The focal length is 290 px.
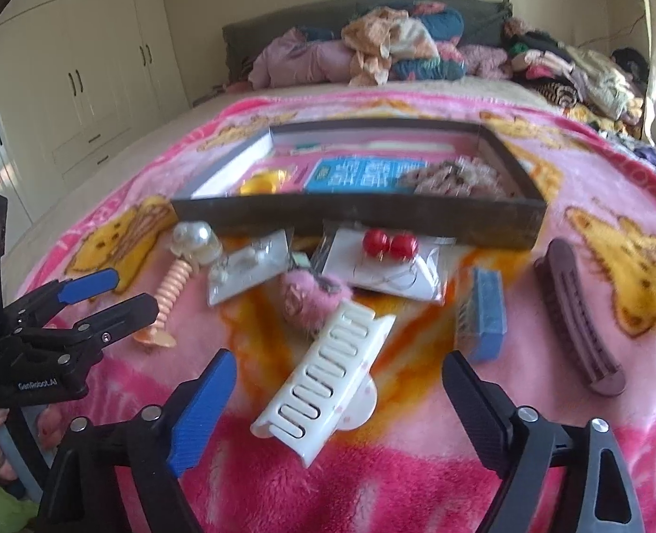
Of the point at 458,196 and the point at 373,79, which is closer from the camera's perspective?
the point at 458,196

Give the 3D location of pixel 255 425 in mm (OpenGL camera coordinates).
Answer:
(-29, -61, -97)

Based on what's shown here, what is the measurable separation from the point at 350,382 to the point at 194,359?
0.348 feet

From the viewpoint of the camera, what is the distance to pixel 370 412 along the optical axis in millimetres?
124

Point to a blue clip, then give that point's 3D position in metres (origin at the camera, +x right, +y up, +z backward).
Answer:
(485, 312), at (0.074, -0.021, -0.121)

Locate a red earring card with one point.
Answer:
(389, 261)

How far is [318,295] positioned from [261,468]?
0.092 metres

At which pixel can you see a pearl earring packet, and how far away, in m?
(248, 270), 0.186 m

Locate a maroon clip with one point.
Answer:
(576, 308)

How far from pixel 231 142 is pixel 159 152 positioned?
40.4 cm

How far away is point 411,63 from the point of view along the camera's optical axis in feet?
3.062

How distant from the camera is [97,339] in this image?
0.353ft

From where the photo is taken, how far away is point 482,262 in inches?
6.87

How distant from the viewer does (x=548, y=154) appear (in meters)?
0.305

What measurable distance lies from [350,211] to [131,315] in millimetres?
151

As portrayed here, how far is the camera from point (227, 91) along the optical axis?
1652 mm

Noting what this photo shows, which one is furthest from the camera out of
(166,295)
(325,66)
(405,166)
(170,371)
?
(325,66)

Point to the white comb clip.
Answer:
(328, 373)

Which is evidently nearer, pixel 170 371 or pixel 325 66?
pixel 170 371

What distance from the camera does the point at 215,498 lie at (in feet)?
0.320

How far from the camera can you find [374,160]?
305 millimetres

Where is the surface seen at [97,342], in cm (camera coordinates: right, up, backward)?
(-11.7, -3.7, -10.7)
